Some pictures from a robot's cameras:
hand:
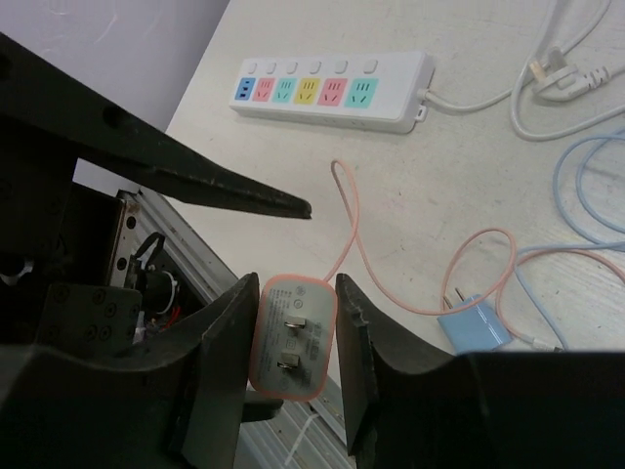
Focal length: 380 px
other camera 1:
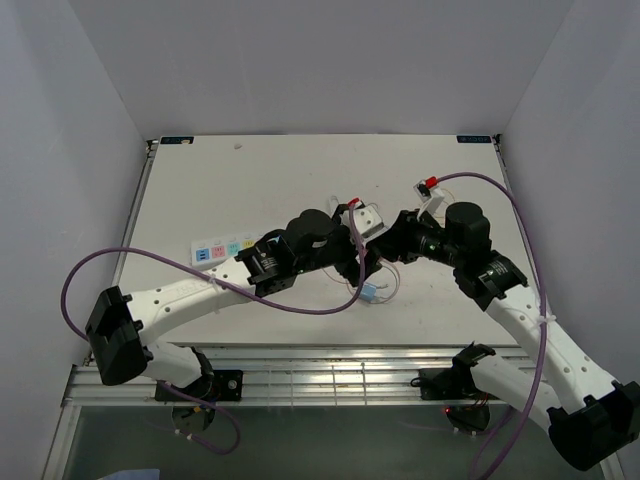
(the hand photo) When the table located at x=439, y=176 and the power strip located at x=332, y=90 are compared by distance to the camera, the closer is the table.
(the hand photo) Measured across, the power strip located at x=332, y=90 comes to 8 cm.
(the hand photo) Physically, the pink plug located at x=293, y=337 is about 4 cm in length.
